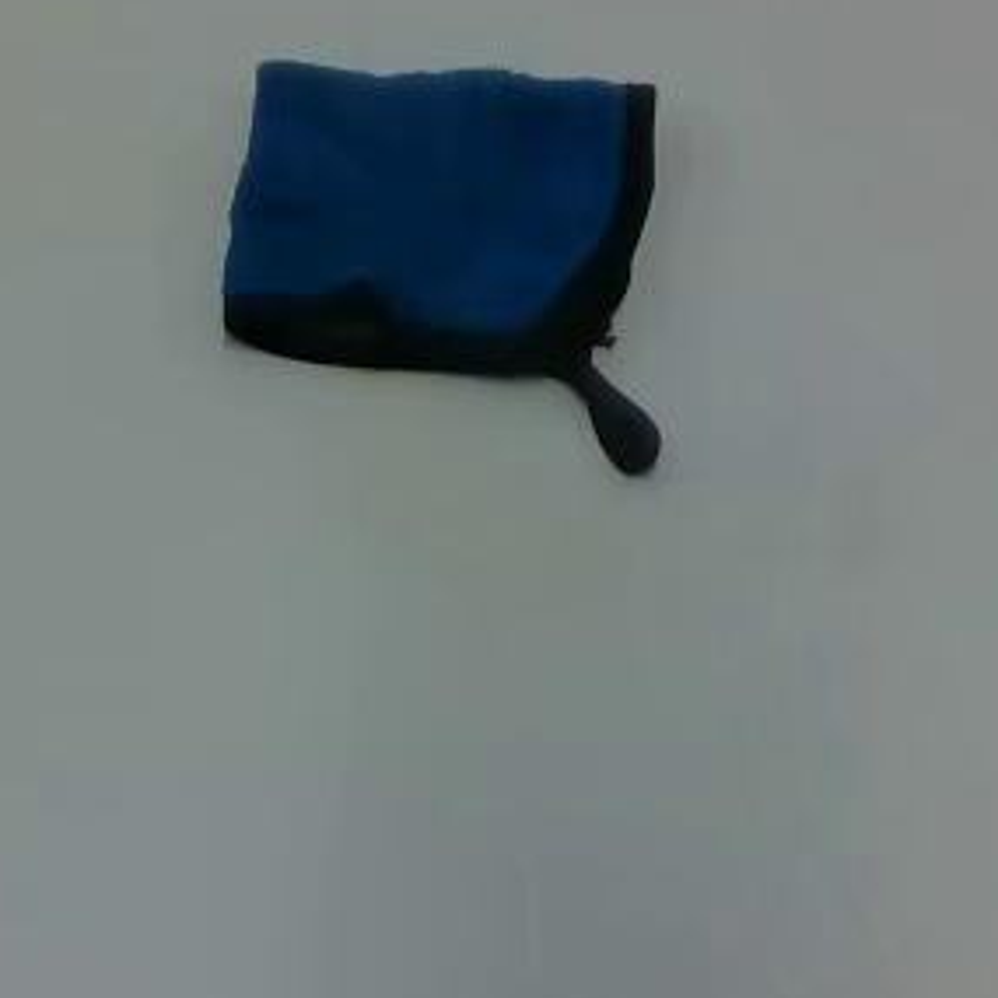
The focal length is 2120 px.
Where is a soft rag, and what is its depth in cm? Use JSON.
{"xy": [439, 215], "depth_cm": 60.9}
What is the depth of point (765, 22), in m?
0.665
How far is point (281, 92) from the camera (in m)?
0.638
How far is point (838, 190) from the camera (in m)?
0.627
